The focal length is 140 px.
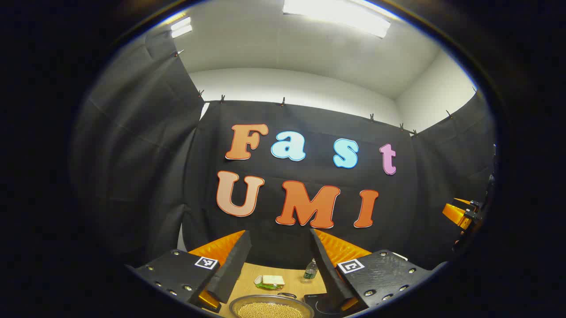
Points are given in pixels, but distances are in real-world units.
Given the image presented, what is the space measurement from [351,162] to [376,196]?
276 mm

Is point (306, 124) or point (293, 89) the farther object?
point (293, 89)

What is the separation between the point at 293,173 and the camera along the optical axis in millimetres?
688

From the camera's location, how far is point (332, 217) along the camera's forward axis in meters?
0.63

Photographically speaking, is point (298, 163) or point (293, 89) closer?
point (298, 163)

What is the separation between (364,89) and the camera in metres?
1.58

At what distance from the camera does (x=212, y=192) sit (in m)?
0.69

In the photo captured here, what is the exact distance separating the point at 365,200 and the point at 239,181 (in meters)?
0.68

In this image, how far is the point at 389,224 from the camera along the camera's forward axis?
1.897 ft

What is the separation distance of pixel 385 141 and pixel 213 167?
108.0cm

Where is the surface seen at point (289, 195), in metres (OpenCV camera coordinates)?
(0.033, 0.184, 0.649)

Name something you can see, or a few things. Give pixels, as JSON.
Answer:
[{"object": "small water bottle", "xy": [310, 270]}, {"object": "pale wooden table", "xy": [292, 279]}, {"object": "sandwich", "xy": [269, 282]}, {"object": "pot", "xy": [270, 305]}, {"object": "dark induction cooktop", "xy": [320, 304]}]

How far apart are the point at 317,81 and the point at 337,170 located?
1489 millimetres

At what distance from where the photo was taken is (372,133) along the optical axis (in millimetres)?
762

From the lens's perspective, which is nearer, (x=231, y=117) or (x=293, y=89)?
(x=231, y=117)

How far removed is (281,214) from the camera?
0.63m

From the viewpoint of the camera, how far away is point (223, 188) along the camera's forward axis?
674mm

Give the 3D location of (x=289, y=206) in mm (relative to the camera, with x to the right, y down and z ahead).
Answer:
(35, 246, 636)
